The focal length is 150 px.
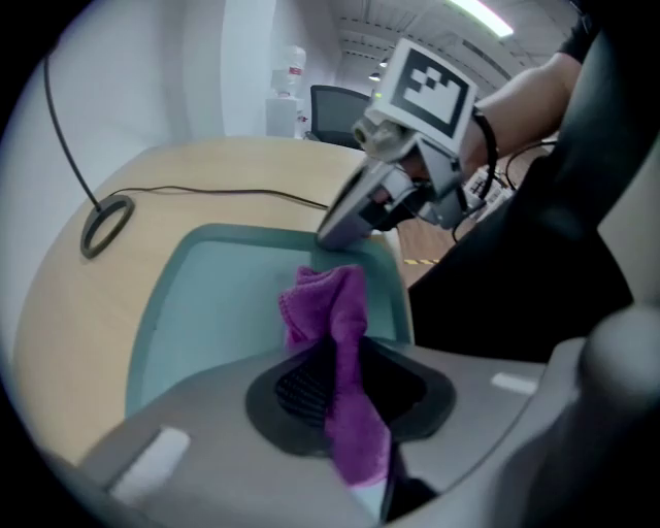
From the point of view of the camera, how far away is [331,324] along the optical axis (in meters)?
0.115

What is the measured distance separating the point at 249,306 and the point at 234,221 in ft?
0.391

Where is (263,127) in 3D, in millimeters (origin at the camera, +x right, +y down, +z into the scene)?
(-571, -1090, 947)

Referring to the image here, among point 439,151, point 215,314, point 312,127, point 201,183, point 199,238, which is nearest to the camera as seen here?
point 439,151

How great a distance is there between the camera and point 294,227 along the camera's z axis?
18.6 centimetres

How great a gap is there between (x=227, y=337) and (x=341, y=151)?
1.516 ft

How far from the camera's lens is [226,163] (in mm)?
255

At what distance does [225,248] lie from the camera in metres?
0.148

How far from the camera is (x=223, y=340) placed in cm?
10.1

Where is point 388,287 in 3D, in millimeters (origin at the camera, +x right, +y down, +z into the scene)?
(57, 26, 158)

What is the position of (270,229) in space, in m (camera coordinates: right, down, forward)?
(-0.069, -0.036, 0.159)

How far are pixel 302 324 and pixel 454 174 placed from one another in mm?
167

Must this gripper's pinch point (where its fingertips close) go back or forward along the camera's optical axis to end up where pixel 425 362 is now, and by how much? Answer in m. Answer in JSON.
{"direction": "back", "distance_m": 0.047}

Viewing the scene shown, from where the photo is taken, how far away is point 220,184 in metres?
0.213

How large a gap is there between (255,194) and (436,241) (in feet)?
5.808

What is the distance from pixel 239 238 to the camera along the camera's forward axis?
0.157 meters

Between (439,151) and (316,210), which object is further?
(316,210)

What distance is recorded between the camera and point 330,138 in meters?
0.851

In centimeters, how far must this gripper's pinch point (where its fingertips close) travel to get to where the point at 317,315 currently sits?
2.6

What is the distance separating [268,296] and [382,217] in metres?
0.121

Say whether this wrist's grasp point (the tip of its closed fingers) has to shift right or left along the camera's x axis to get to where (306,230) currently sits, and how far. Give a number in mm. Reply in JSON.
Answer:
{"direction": "left", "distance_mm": 42}

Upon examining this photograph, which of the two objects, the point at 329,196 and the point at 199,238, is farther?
the point at 329,196

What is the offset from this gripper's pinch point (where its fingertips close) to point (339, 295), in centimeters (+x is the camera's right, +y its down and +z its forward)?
(-0.4, -2.8, 1.1)

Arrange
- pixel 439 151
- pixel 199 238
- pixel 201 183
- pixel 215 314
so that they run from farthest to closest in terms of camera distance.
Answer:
pixel 201 183
pixel 199 238
pixel 215 314
pixel 439 151

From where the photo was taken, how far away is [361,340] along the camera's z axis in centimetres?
10.5

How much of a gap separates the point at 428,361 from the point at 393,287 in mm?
95

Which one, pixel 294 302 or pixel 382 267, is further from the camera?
pixel 382 267
